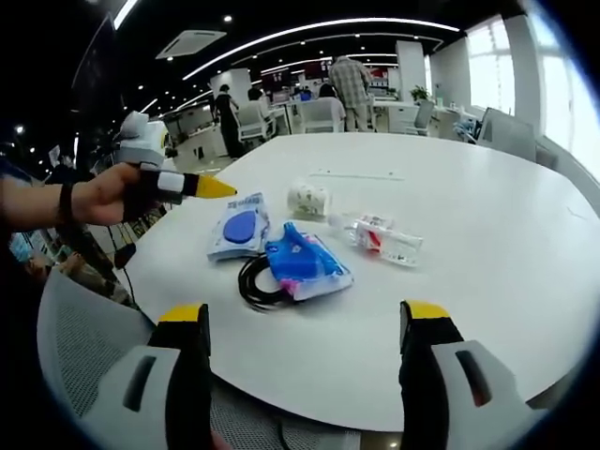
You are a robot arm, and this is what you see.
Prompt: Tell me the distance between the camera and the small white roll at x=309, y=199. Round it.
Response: roughly 0.40 meters

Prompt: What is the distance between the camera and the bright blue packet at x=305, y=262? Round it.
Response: roughly 0.27 meters

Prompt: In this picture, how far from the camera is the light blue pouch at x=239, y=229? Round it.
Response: roughly 0.41 meters

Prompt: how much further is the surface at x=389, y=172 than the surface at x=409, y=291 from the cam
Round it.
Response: roughly 0.31 meters

